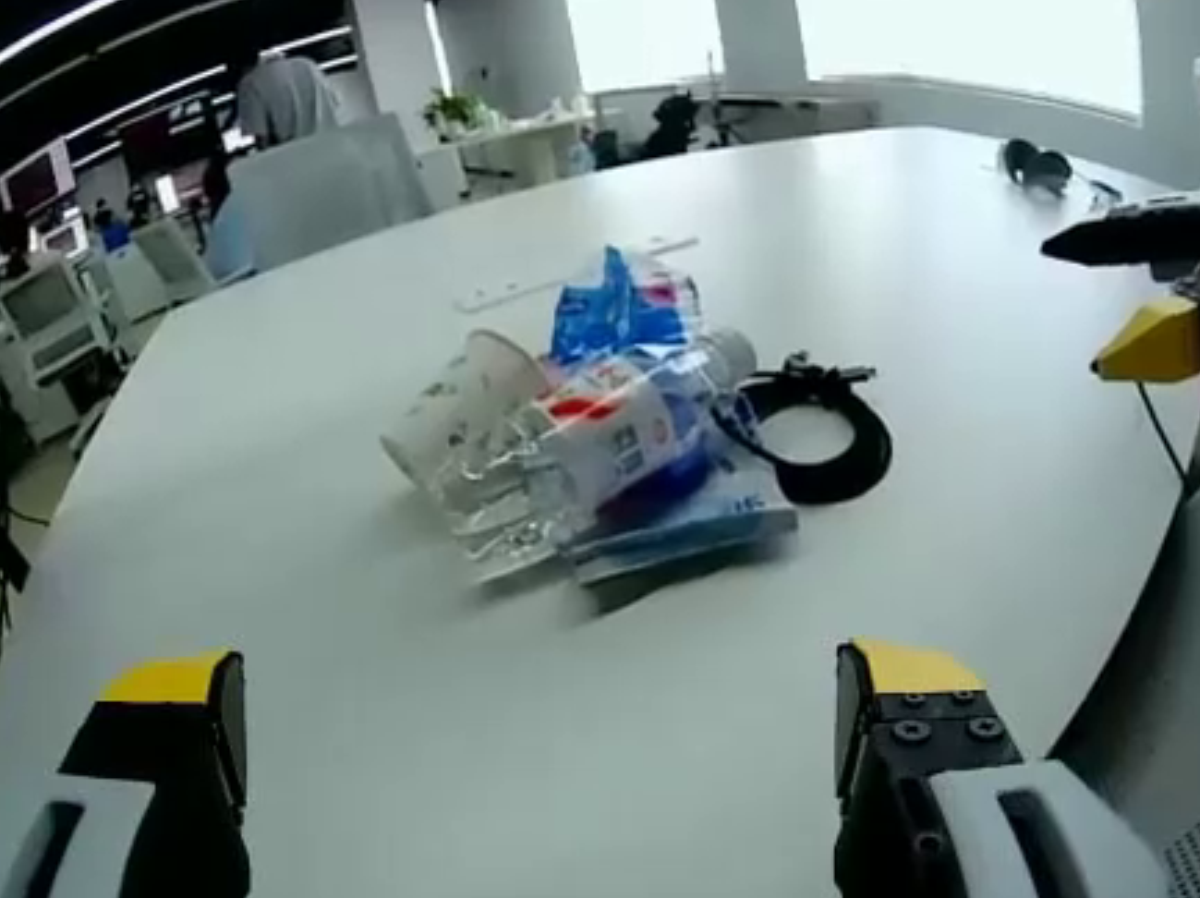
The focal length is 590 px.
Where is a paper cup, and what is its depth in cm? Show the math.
Pixel: (494, 375)
Opposite edges: (401, 468), (519, 350)
Size in the image = sqrt((519 - 401)^2 + (468 - 350)^2) = 167 px
Actual size: about 8.7 cm
Depth = focal length * actual size / size in the image = 590 * 8.7 / 167 = 30.7 cm
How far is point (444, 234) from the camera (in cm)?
92.6
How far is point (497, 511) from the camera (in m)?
0.27
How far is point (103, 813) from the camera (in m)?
0.17
